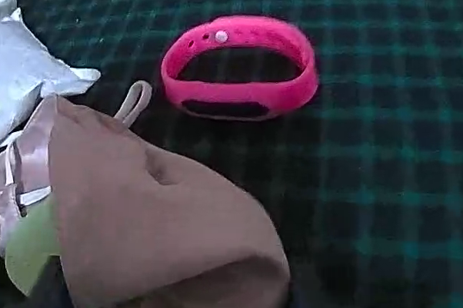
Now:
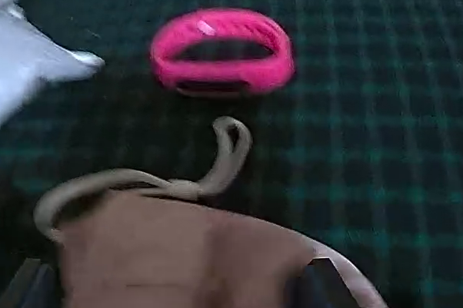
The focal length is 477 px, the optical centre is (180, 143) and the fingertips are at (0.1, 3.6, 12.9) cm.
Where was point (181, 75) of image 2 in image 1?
[192, 96]
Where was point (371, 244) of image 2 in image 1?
out of view
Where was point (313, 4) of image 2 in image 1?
[342, 6]
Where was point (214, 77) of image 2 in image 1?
[228, 100]
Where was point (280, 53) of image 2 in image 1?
[303, 69]
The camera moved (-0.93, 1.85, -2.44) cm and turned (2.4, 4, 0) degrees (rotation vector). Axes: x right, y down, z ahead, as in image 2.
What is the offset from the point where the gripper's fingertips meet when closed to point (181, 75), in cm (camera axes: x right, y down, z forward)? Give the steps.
Same point in image 1: (192, 96)
Lens distortion: small
Corrected for the turn = (192, 96) rotated by (-2.4, -4, 0) degrees = (159, 116)
Shift in y = 116 - 75 = 41 px
Pixels from centre = 116 - 143 = -27 px
Depth = (focal length × move down - pixels from centre × move ahead) / shift = (477 × 1.85 - (-27) × (-2.44)) / 41 = (882.45 - 65.88) / 41 = 816.57 / 41 = 19.9 cm
Right of the camera = (x - centre x) × depth / focal length = (181 - 180) × 19.9 / 477 = 0.0 cm
Down from the camera = (y - centre y) × depth / focal length = (75 - 143) × 19.9 / 477 = -2.8 cm
Offset = (right, down, depth) - fingertips = (0.0, -2.8, 19.9) - (0.1, 3.6, 12.9) = (-0.1, -6.4, 7.0) cm
Between the fingers? no
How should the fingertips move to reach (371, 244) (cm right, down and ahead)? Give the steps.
Same point in image 1: out of view, so can't triangulate
Depth ≈ 14.2 cm
Right of the camera ≈ 6.1 cm
Down from the camera ≈ 3.2 cm
Offset = (right, down, depth) - fingertips = (6.1, 3.2, 14.2) - (0.1, 3.6, 12.9) = (6.0, -0.4, 1.3) cm
Between the fingers? no
